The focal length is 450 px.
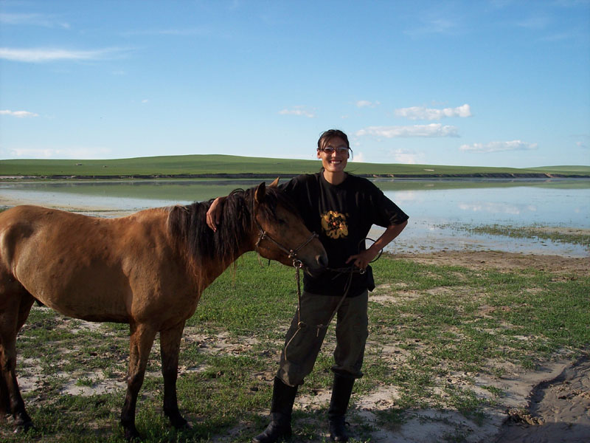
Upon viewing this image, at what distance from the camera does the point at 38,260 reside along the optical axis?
12.1ft

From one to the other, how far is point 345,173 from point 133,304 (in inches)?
76.1

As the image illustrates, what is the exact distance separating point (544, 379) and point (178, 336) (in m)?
3.80

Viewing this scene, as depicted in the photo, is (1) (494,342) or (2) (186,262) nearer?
(2) (186,262)

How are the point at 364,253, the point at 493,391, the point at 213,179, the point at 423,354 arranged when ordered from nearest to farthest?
1. the point at 364,253
2. the point at 493,391
3. the point at 423,354
4. the point at 213,179

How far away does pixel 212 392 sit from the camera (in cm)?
428

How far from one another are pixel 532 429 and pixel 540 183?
7850 cm

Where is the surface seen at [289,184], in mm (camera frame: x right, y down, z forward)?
(-44, -299, 3652)

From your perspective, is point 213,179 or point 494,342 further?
point 213,179

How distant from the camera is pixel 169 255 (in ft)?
11.8

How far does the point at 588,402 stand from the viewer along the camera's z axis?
4.35 meters

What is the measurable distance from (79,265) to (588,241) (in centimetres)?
1700

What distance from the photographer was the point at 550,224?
800 inches

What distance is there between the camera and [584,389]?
4594 mm

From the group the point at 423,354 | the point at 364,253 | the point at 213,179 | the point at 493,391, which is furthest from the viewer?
the point at 213,179

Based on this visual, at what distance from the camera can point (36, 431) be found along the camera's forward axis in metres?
3.57

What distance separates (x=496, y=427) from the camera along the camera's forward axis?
3865 millimetres

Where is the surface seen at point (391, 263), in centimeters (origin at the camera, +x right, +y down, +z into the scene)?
(230, 102, 1089)

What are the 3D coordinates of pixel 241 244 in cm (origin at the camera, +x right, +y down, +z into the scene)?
(-43, 19, 365)

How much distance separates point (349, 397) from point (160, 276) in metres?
1.78

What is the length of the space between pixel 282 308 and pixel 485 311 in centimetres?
316

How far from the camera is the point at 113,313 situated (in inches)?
142

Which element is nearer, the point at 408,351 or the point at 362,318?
the point at 362,318
